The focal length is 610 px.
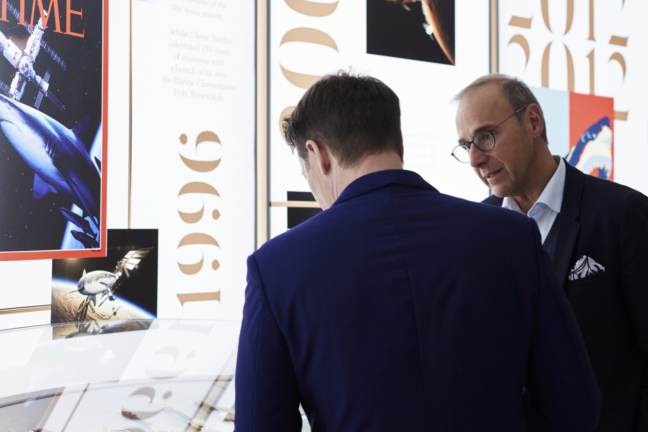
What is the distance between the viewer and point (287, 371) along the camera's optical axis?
0.91 metres

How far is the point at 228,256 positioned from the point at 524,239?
2005 millimetres

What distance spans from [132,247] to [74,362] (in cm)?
116

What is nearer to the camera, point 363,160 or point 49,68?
point 363,160

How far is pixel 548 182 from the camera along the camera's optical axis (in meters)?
1.53

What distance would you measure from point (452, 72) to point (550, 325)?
106 inches

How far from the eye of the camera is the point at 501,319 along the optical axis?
91cm

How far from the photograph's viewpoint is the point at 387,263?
2.90 ft

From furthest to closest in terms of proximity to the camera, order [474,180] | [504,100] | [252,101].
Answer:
[474,180] → [252,101] → [504,100]

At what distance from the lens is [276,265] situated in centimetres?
91

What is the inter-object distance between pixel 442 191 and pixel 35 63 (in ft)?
6.83

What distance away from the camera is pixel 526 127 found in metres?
1.58

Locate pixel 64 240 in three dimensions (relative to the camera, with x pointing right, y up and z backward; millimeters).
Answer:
(-984, -94, -2368)

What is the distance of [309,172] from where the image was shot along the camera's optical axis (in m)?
1.08

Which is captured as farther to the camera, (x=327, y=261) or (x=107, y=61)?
(x=107, y=61)

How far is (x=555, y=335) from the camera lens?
955 millimetres

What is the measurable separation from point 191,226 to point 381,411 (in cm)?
196

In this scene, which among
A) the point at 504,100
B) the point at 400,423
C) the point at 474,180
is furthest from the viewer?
the point at 474,180

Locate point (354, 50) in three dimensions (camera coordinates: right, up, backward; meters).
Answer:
(0.16, 0.85, -3.14)

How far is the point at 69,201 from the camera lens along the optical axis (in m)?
2.37

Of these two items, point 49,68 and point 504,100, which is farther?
point 49,68

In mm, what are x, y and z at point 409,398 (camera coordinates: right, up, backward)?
(123, -263, -871)

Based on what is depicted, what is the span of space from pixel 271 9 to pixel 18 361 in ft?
6.70
